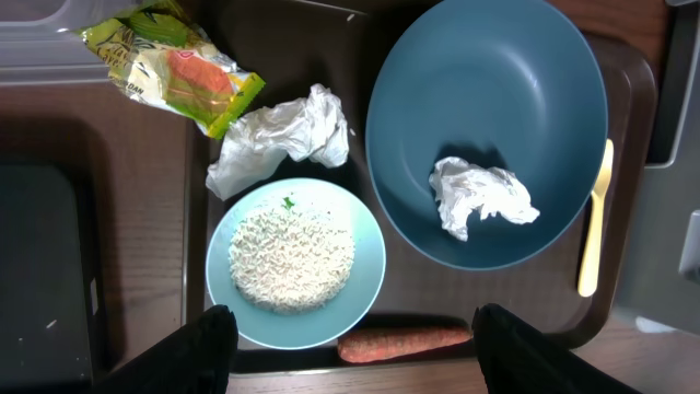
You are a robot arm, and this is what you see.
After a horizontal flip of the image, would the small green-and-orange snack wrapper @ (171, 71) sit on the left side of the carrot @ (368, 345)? no
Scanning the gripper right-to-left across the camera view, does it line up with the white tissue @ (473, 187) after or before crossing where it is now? before
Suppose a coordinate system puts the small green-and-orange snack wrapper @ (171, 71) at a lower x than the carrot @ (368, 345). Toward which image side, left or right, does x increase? right
